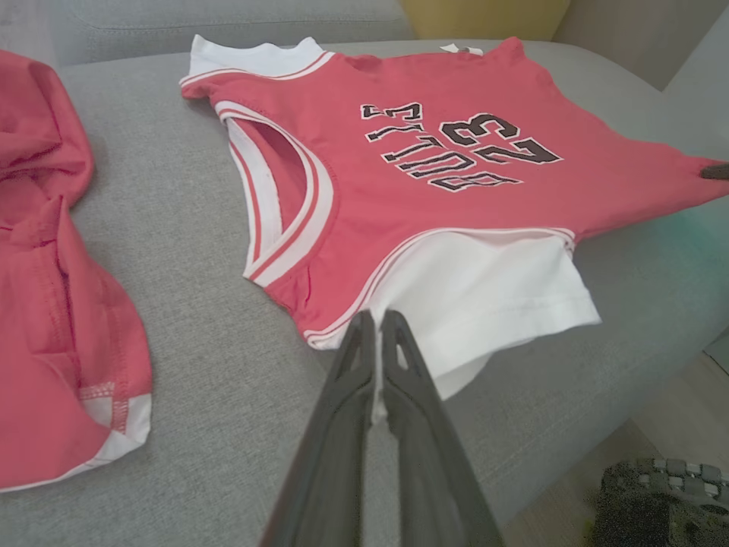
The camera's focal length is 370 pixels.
Is the spot at pixel <29, 323> further away from the camera than the spot at pixel <373, 176>? Reply YES or NO.

NO.

For this image, is the spot at pixel <288, 384> less than 110 mm away from the camera? Reply YES or NO.

NO.

Hey, which is nearer the camera, the spot at pixel <123, 178> or the spot at pixel <471, 342>?

The spot at pixel <471, 342>.

Between the spot at pixel <397, 105> and the spot at pixel <41, 303>, which is nearer the lens?

The spot at pixel <41, 303>.

Judging from the image, how far is the spot at pixel <397, 105> from the spot at pixel <29, 323>?

About 322 mm.

